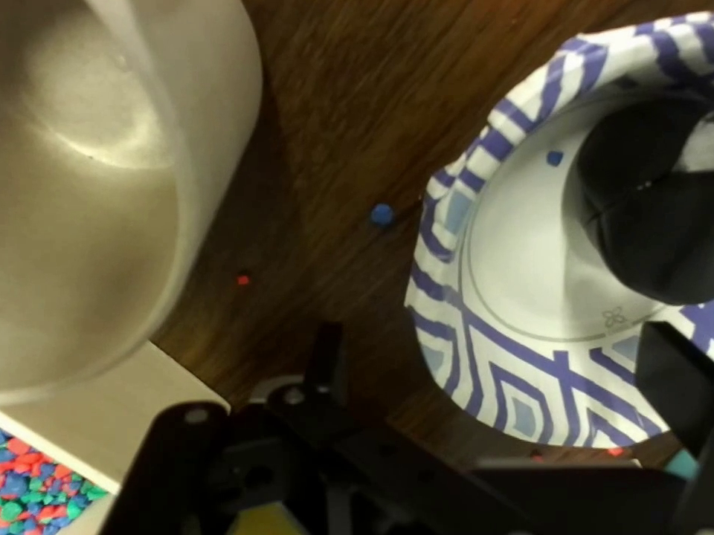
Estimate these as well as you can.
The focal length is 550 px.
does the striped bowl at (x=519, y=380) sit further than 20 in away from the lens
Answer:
no
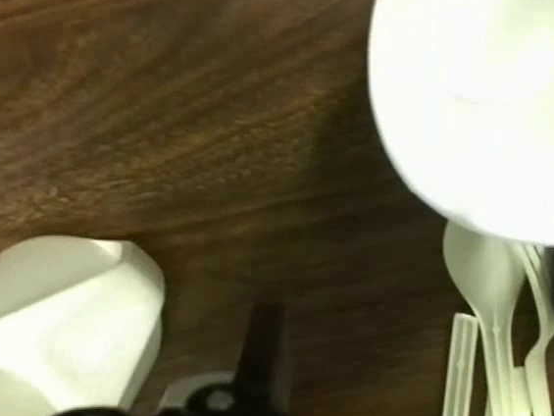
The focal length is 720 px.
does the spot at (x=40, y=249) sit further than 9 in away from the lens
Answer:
yes
